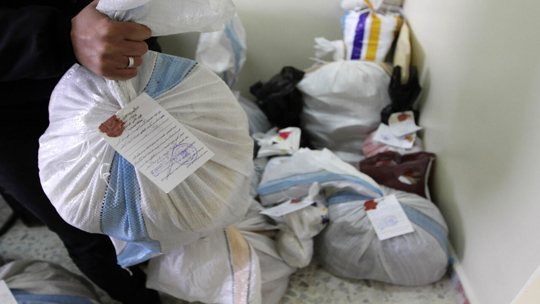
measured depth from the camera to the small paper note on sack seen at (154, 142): 22.5 inches.
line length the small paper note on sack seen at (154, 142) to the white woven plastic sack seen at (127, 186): 3.3 inches.
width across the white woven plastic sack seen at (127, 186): 12.6 inches.
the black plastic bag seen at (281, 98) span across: 6.8 inches.
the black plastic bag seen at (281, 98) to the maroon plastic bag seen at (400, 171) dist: 15.6 inches.
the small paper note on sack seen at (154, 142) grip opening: 3.5 inches.
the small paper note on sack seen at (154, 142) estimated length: 5.4 inches.
